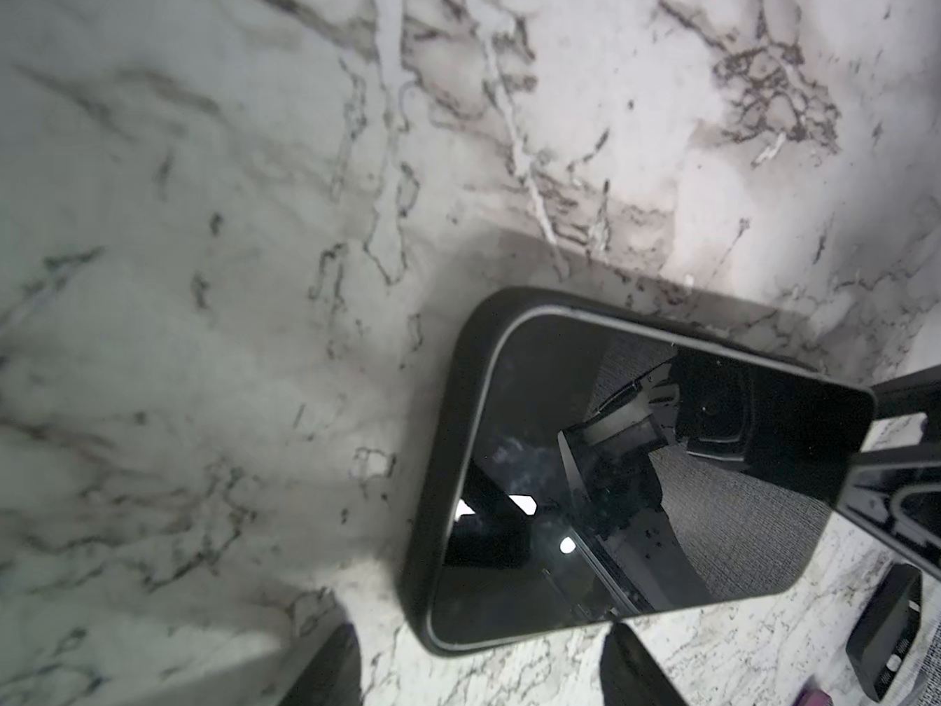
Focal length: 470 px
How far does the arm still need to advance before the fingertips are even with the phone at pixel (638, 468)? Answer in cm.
3.0 cm
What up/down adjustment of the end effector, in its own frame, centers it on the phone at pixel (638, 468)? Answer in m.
Up: 0.021 m
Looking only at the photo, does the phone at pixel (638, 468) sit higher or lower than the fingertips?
Higher
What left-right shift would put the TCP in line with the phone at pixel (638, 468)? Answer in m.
Right: 0.040 m
